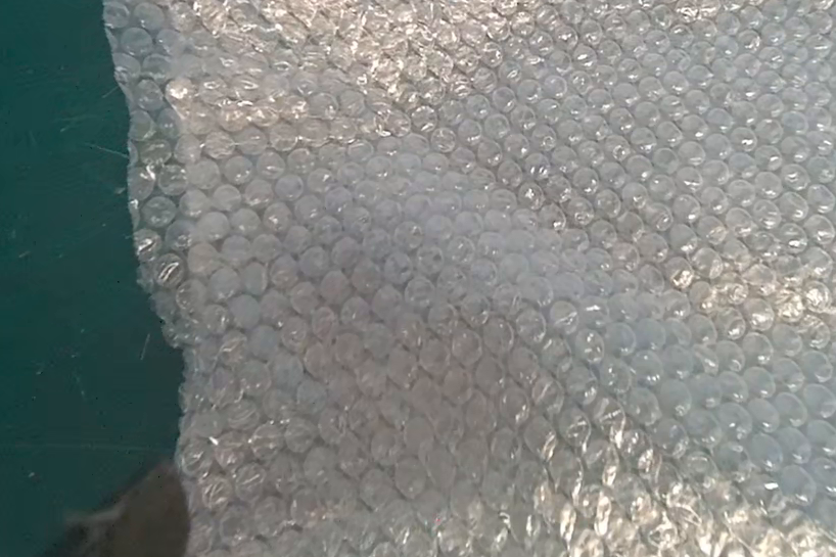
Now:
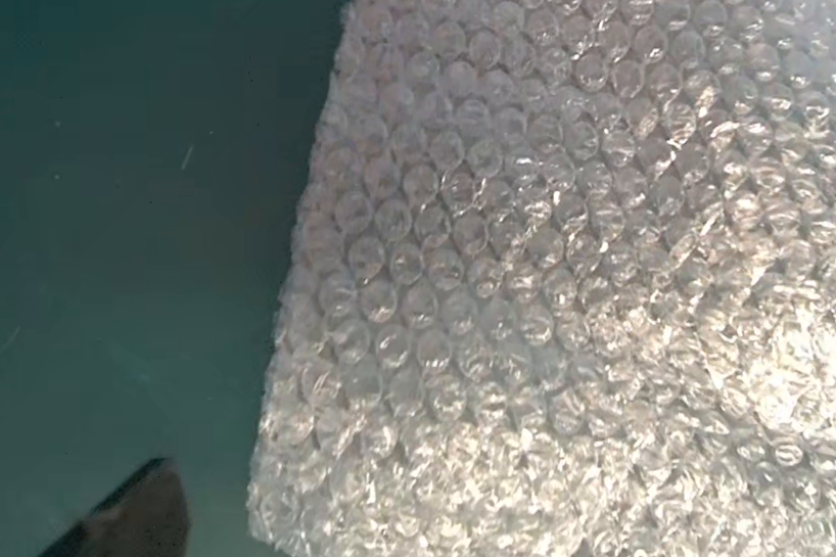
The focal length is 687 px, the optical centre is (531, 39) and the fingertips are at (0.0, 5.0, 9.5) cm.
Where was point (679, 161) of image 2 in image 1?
[510, 525]
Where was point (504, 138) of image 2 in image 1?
out of view
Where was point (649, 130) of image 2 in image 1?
[478, 514]
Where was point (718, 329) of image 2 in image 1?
out of view
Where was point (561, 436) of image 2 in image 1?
out of view
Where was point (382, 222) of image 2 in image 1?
out of view
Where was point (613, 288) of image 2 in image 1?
out of view
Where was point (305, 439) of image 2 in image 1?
out of view
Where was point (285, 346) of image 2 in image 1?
out of view
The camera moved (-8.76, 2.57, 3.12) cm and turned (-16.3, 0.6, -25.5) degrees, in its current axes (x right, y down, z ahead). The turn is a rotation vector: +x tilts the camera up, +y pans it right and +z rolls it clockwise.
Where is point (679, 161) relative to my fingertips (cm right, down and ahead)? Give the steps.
Same point in image 1: (510, 525)
Lens distortion: small
Without the rotation = (510, 525) rotated by (16.3, -0.6, 25.5) degrees = (365, 233)
Shift in x = 365 - 679 = -314 px
Pixels from centre = 365 - 531 = -166 px
Depth = (focal length * move right - pixels from centre * move ahead) / shift = (687 * (-8.76) - (-166) * 3.12) / (-314) = (-6018.12 - (-517.92)) / (-314) = -5500.2 / (-314) = 17.5 cm
Right of the camera ≈ 3.7 cm
Down from the camera ≈ 2.9 cm
Offset = (right, down, depth) - fingertips = (3.7, 2.9, 17.5) - (0.0, 5.0, 9.5) = (3.7, -2.1, 8.0) cm
Between the fingers? no
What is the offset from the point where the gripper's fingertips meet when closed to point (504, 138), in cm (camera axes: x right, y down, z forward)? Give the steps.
Same point in image 1: out of view, so can't triangulate
Estimated depth ≈ 17.0 cm
Right of the camera ≈ -0.7 cm
Down from the camera ≈ 2.3 cm
Offset = (right, down, depth) - fingertips = (-0.7, 2.3, 17.0) - (0.0, 5.0, 9.5) = (-0.7, -2.7, 7.5) cm
Between the fingers? no
